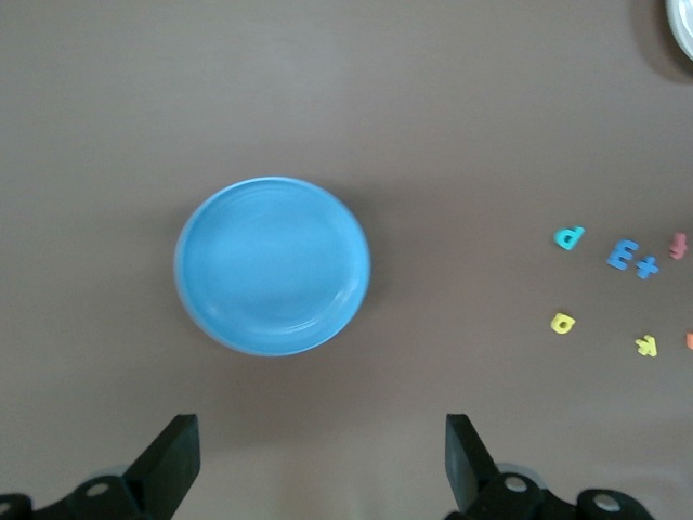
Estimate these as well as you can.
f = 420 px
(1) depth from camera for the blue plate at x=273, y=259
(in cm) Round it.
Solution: 46 cm
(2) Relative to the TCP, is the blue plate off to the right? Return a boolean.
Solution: false
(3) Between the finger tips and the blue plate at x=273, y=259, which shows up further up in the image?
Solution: the blue plate at x=273, y=259
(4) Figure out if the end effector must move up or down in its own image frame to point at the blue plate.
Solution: up
